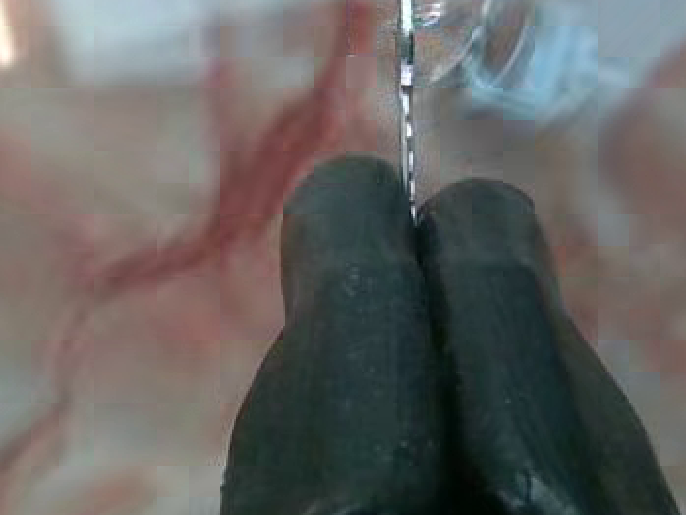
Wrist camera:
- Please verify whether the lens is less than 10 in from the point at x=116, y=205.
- Yes.
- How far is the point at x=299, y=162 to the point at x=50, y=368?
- 4.0 in.
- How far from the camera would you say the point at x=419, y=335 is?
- 2.7 in.
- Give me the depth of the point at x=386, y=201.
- 3.5 in.
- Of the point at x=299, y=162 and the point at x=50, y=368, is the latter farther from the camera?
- Yes.
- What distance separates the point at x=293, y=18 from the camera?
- 6.0 in.
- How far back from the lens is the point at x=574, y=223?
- 6.6 in.
